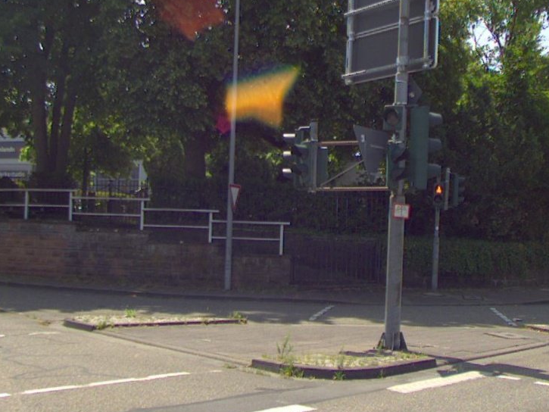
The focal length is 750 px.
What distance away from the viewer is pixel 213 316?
1333cm

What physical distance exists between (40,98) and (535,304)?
19957mm

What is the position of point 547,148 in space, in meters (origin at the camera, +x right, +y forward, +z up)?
(8.37, 23.44, 1.68)

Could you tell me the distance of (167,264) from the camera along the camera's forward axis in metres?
20.8

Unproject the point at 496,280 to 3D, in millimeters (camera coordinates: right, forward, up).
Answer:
(6625, 22596, -2161)

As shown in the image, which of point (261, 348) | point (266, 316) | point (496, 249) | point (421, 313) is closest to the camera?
point (261, 348)

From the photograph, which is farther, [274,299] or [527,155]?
[527,155]

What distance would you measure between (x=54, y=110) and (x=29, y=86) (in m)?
3.25

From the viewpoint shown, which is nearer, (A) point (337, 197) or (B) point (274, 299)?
(B) point (274, 299)

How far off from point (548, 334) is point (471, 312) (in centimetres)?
406

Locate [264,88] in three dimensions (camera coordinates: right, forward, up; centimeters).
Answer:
(-29, 2148, 317)

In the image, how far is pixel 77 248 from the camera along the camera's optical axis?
2141 cm

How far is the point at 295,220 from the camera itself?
24.0 m

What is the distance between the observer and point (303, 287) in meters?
20.6

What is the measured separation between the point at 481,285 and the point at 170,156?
25.3 m

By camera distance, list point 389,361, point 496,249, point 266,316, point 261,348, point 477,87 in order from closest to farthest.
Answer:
point 389,361
point 261,348
point 266,316
point 496,249
point 477,87

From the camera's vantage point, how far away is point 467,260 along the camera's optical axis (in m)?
22.4

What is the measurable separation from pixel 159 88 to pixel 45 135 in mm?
9112

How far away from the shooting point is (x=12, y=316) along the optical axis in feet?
45.2

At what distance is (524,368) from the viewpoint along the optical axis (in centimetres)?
908

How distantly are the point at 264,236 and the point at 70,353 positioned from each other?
1401 cm

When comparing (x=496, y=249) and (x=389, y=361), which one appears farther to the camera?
(x=496, y=249)

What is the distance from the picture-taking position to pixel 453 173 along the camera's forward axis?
73.7ft
